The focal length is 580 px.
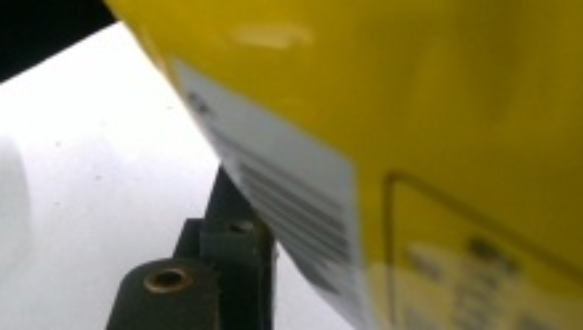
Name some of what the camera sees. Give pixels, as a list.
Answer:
- bag (533, 41)

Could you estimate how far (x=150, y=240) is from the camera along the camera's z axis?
0.845 ft

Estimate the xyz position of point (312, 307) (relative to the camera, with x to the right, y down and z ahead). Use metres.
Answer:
(0.008, 0.053, 0.214)

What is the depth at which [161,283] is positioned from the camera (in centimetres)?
7.9

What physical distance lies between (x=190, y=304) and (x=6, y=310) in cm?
21.9

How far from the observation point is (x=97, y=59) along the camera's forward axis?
36.5 cm

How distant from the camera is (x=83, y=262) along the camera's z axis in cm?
26.1

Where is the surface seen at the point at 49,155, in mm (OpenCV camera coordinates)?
(-132, -5, 317)

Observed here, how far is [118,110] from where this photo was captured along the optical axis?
0.325 m

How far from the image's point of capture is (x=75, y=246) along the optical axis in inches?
10.57

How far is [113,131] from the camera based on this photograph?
1.033ft

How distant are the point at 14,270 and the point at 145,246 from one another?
6.7cm

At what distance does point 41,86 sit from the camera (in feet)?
1.190
